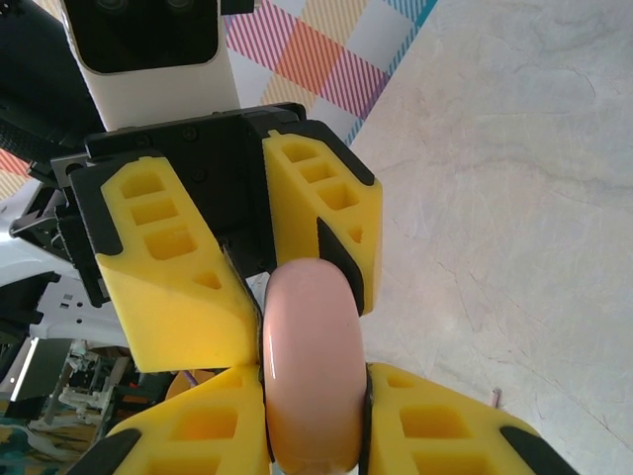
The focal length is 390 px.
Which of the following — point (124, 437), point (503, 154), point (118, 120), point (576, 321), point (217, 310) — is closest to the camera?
point (124, 437)

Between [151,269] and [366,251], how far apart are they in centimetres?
5.0

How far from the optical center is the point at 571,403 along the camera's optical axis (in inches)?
9.80

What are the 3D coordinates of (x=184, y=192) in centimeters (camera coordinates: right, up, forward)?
(-3.4, 1.2, 10.4)

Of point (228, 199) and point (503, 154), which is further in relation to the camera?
point (503, 154)

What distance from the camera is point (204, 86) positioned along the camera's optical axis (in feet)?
0.448

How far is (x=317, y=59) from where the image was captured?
64.1 centimetres

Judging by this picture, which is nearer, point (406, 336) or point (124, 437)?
point (124, 437)

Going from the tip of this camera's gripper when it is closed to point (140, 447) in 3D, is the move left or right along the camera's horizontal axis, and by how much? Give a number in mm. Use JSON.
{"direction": "left", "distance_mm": 27}

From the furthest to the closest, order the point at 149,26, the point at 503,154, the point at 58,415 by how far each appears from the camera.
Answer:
the point at 58,415
the point at 503,154
the point at 149,26

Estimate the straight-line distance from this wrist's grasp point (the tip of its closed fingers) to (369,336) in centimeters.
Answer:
37.8

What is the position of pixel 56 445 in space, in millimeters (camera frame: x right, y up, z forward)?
(-2060, -1672, 3111)

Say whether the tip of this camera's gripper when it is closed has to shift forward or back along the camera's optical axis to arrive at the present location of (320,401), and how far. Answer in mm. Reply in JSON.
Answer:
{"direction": "back", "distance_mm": 23}

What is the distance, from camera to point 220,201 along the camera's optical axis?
149 millimetres

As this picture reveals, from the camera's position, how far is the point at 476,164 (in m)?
0.393

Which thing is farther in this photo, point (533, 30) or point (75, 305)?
point (75, 305)

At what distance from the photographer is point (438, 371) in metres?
0.350

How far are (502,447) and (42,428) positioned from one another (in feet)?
12.835

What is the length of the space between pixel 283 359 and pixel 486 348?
0.293m

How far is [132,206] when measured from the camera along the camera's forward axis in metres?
0.097

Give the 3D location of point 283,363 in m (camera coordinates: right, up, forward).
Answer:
(-0.005, -0.023, 0.071)

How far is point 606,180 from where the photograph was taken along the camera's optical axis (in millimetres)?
274

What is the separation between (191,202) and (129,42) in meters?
0.053

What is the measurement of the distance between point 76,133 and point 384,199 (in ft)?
1.318

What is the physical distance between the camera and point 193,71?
12.9cm

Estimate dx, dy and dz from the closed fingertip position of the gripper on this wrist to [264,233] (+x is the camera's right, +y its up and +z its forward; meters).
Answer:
(-0.020, 0.037, 0.059)

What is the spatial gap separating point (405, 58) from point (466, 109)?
0.212 meters
